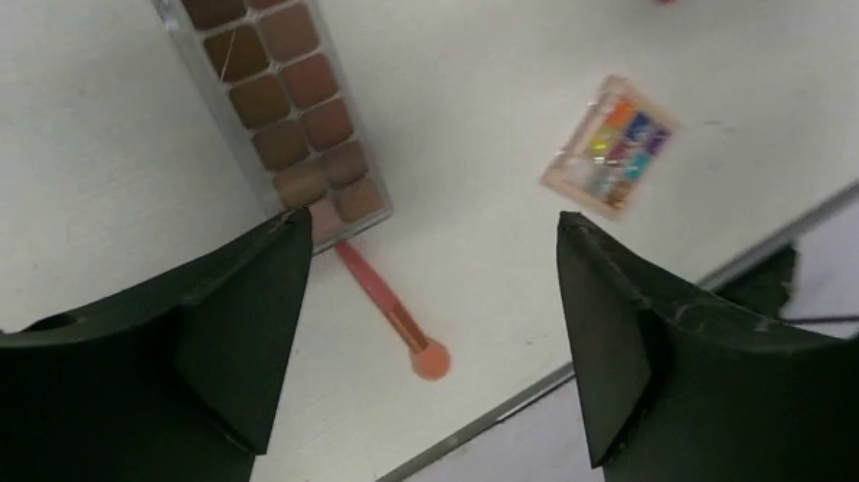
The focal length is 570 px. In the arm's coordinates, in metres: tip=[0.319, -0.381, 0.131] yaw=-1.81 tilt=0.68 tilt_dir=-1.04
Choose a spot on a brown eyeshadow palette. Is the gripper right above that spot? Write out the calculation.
Brown eyeshadow palette: pixel (280, 86)
Where the gripper would land: (312, 106)
Gap right in the image ≈ -0.012 m
Gap up in the image ≈ 0.010 m
Image right, in the arm's axes = (cos(yaw), sin(yaw)) = (cos(-1.81), sin(-1.81)) = (-0.237, -0.972)
Image up, in the arm's axes = (-sin(yaw), cos(yaw)) = (0.972, -0.237)
Move = gap right × image right + gap up × image up = -0.012 × (-0.237, -0.972) + 0.010 × (0.972, -0.237) = (0.013, 0.009) m
Goal = tip + move = (0.319, -0.381) + (0.013, 0.009) = (0.332, -0.372) m
Distance to move = √(0.013² + 0.009²) = 0.016 m
Lined up (within 0.02 m)? 0.016 < 0.02, so yes
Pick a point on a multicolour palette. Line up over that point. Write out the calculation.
Multicolour palette: pixel (614, 146)
Where the gripper would land: (312, 106)
Gap right in the image ≈ 0.170 m
Gap up in the image ≈ -0.053 m
Image right, in the arm's axes = (cos(yaw), sin(yaw)) = (cos(-1.81), sin(-1.81)) = (-0.237, -0.972)
Image up, in the arm's axes = (-sin(yaw), cos(yaw)) = (0.972, -0.237)
Move = gap right × image right + gap up × image up = 0.170 × (-0.237, -0.972) + (-0.053) × (0.972, -0.237) = (-0.092, -0.153) m
Goal = tip + move = (0.319, -0.381) + (-0.092, -0.153) = (0.227, -0.534) m
Distance to move = √((-0.092)² + (-0.153)²) = 0.179 m
Already lined up (within 0.02 m)? 0.179 ≥ 0.02, so no
